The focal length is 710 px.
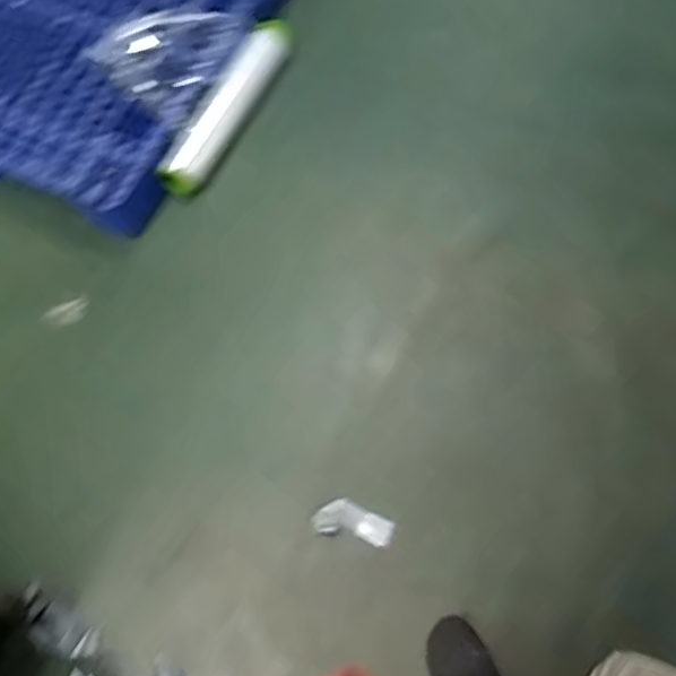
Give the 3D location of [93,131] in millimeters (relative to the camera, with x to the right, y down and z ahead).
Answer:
(-655, -551, 1923)

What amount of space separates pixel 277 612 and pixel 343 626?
5.84 inches

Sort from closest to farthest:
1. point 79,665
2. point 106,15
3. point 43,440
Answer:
1. point 79,665
2. point 43,440
3. point 106,15

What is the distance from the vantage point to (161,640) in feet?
4.898

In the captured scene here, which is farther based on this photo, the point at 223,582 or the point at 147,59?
the point at 147,59

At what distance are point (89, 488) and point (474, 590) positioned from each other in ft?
3.003

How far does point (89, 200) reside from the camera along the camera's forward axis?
1.843 m

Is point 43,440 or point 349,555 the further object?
point 43,440

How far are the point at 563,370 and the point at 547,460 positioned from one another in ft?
0.723

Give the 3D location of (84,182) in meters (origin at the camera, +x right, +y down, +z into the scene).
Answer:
(-0.659, -0.403, 1.861)

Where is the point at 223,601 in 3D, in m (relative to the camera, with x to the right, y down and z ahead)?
(-0.253, 0.582, 1.542)

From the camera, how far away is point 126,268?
204.7cm

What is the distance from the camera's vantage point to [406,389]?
168.0cm

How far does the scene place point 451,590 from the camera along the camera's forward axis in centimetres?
157.7

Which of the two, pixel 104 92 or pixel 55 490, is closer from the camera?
pixel 55 490

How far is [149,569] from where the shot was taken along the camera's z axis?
5.092 feet

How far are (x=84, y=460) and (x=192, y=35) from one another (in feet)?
3.981

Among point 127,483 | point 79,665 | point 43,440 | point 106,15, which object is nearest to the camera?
point 79,665

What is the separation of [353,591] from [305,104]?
1.383 m

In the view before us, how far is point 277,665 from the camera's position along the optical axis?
1.509m

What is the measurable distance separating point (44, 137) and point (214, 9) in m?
0.611

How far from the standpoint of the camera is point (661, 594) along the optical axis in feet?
5.113

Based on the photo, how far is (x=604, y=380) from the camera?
67.29 inches
